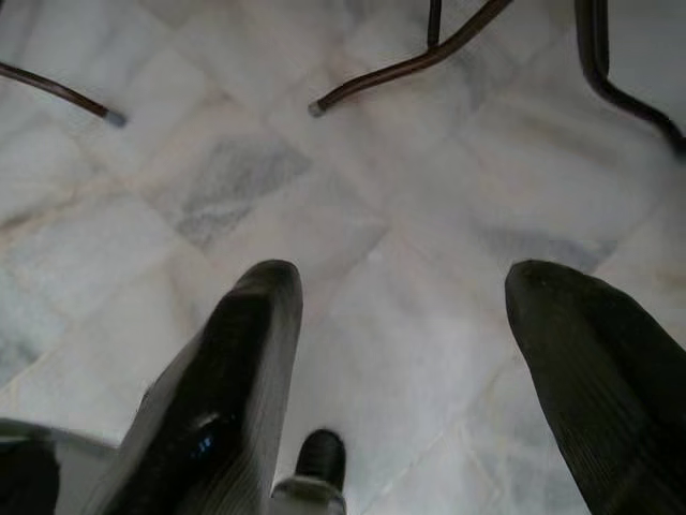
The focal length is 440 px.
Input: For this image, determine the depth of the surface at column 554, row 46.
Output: Estimated at 825 mm.
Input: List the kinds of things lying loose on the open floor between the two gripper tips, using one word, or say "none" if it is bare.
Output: None
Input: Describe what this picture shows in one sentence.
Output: Two dark gripper fingers point out over a pale, marble-like tiled floor, with thin, dark metal legs near the top.
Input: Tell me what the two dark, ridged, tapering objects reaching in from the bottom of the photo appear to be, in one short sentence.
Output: They appear to be the fingers of a gripper.
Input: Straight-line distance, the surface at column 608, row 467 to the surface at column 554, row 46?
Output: The distance is about 950 mm.
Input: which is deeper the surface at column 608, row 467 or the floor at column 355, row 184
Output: The floor at column 355, row 184.
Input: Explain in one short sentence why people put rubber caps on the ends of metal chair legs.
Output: Rubber caps keep the legs from scratching the floor and slipping.
